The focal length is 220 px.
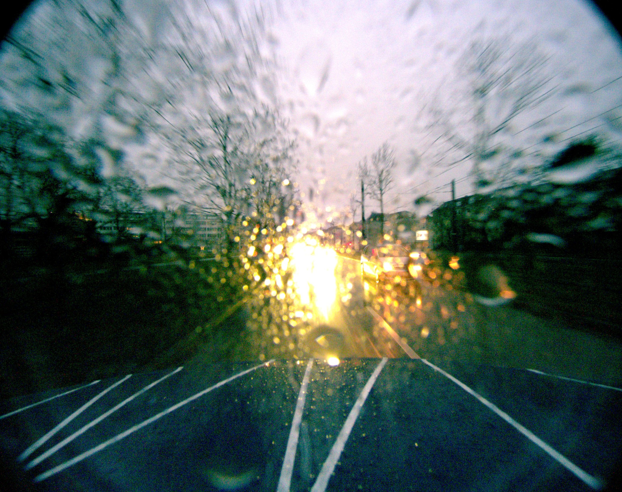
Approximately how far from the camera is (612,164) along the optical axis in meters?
22.3

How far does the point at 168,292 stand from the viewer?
7205mm

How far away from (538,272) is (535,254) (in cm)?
2075

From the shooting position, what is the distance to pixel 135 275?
1139 centimetres

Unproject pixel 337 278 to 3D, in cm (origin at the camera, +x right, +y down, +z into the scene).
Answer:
(129, 151, 1121)

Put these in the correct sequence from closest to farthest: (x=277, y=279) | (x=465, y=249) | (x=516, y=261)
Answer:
(x=277, y=279)
(x=516, y=261)
(x=465, y=249)

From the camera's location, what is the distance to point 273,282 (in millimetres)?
10768

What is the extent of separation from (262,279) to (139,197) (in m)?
32.3

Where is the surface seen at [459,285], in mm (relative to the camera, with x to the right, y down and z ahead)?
(5130, 1307, 7609)

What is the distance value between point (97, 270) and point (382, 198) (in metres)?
20.7

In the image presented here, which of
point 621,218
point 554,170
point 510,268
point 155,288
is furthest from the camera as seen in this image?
point 554,170

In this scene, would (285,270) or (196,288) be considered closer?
(196,288)

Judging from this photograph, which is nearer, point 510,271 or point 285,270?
point 510,271

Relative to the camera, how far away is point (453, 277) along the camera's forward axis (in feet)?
30.6

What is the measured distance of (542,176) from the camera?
89.7 feet

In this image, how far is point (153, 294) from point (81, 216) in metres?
39.0

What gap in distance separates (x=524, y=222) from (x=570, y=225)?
7.63 metres

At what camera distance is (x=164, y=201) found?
43.9 feet

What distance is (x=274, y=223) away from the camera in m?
36.3

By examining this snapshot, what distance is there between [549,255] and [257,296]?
30.9 metres

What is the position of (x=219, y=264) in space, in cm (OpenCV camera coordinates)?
(-792, 141, 1862)

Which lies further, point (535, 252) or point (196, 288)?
point (535, 252)

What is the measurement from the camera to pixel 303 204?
1018 inches
